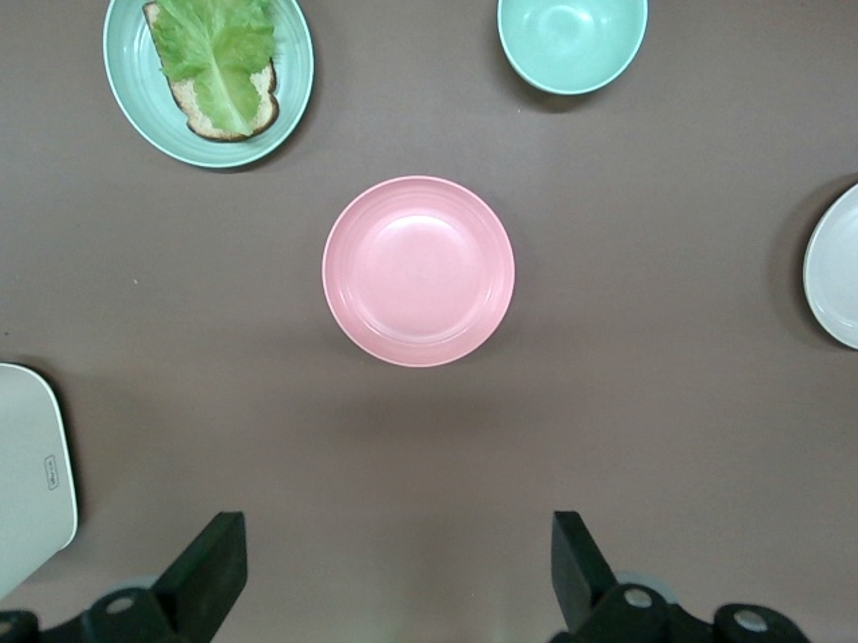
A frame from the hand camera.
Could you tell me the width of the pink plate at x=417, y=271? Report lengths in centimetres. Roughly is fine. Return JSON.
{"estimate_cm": 20}
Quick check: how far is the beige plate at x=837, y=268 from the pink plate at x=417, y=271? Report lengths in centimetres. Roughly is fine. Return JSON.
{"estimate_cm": 45}
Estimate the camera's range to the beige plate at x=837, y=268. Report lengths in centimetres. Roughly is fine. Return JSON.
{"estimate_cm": 55}
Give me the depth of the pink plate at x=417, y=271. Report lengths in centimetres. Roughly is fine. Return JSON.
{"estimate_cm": 56}
